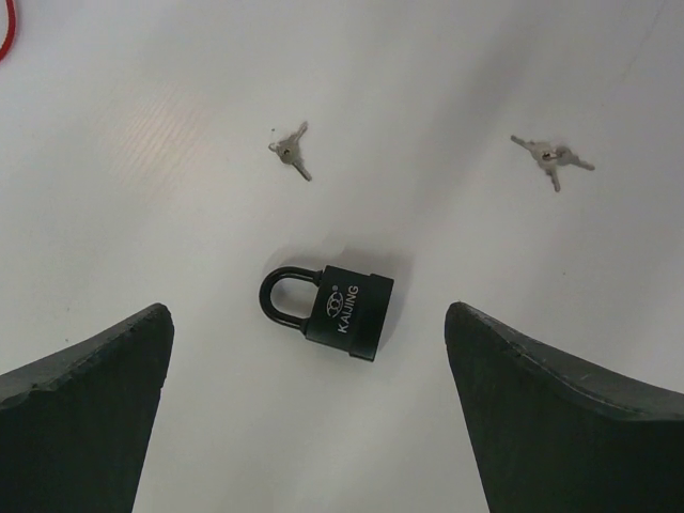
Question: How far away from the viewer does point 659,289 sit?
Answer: 34.4 cm

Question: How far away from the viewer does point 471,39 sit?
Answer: 38.8 cm

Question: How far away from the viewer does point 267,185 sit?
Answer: 35.2 cm

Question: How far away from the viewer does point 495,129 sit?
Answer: 36.9 cm

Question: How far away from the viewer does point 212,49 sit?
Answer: 37.9 cm

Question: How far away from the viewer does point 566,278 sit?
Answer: 34.3 cm

